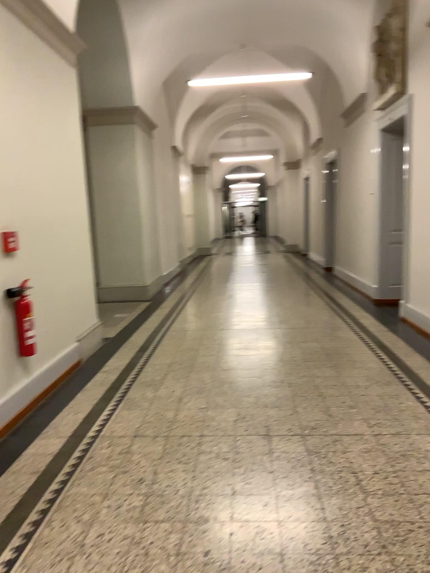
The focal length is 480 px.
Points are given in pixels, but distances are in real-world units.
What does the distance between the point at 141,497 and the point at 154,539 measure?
0.32m

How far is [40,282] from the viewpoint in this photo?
3625mm

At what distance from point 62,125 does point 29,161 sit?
85 cm

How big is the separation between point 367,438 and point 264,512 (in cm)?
92

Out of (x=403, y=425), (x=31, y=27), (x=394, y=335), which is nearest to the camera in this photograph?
(x=403, y=425)

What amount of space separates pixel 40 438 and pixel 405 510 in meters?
2.03

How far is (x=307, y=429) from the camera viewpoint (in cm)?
284

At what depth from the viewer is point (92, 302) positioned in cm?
498

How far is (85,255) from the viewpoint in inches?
189

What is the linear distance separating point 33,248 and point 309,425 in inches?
91.0

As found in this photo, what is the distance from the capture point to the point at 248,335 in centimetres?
497

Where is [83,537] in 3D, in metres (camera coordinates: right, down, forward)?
(-0.54, 1.06, 1.96)

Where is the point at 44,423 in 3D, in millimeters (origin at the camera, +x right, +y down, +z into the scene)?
(-1089, 919, 3057)

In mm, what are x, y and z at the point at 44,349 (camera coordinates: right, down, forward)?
(-1304, 532, 3662)

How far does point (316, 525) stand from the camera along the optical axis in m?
1.97

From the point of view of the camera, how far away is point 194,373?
391cm

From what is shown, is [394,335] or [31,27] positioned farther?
[394,335]

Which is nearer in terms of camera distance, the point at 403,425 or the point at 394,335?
the point at 403,425

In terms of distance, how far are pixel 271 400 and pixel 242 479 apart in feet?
3.28

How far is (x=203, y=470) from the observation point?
2443 millimetres

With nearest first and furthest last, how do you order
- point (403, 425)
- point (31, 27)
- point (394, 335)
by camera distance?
point (403, 425)
point (31, 27)
point (394, 335)

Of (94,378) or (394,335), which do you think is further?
(394,335)

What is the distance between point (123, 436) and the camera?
2.85 metres
